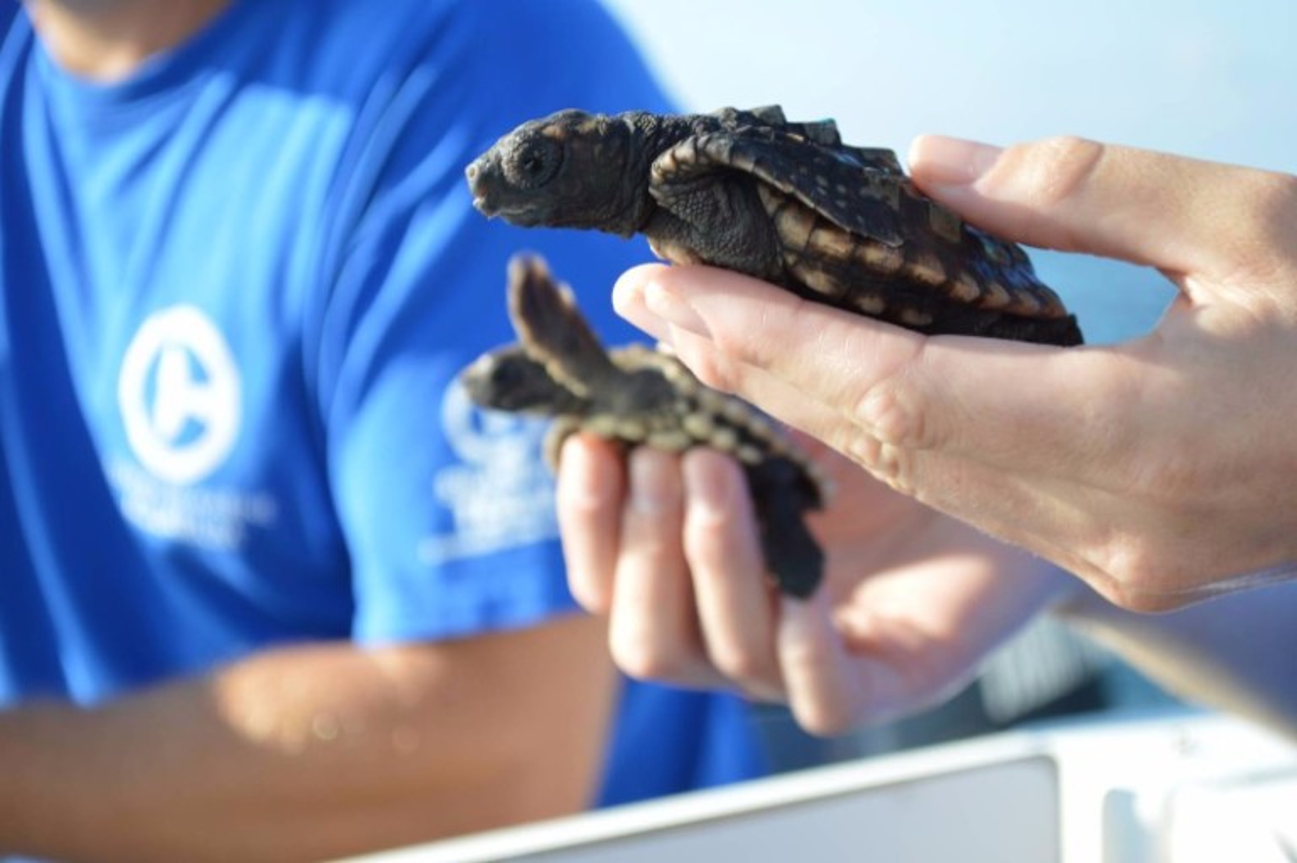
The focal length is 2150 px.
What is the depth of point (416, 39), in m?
0.44
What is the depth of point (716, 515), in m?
0.43
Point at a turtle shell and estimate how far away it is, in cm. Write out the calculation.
Position in the image: (867, 235)
Edge pixels: (678, 144), (1079, 336)
Size in the image = sqrt((1079 - 678)^2 + (336 - 144)^2) = 445 px
Real size: about 6.3 cm
Distance from the camera = focal length * real size / size in the image = 2150 * 6.3 / 445 = 30.4 cm
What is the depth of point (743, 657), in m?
0.44
